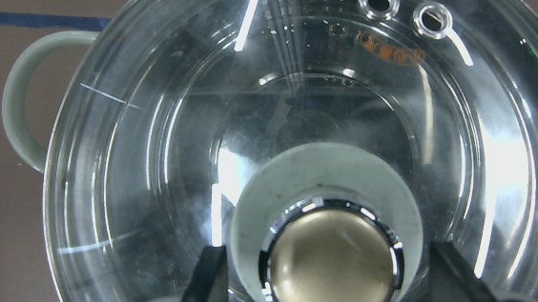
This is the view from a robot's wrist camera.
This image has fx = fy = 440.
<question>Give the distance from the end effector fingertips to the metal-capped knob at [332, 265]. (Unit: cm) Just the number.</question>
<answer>3.0</answer>
